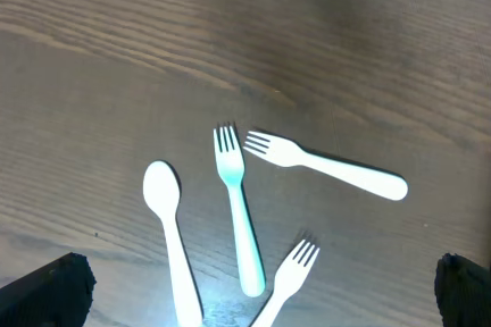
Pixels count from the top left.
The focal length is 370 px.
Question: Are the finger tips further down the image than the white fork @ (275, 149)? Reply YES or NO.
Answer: YES

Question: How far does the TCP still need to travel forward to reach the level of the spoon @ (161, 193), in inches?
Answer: about 8.9in

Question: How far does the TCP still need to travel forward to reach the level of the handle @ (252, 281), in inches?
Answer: about 7.1in

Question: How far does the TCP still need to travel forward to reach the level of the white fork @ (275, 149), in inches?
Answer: about 9.9in

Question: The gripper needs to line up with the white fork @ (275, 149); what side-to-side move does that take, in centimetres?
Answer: right: 1.5cm

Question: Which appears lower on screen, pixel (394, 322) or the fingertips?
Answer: pixel (394, 322)

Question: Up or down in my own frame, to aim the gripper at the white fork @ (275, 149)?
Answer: down

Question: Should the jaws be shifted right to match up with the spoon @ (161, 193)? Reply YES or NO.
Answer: NO

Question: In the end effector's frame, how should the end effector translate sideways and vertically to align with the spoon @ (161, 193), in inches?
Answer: left: 3.7in, then down: 5.0in

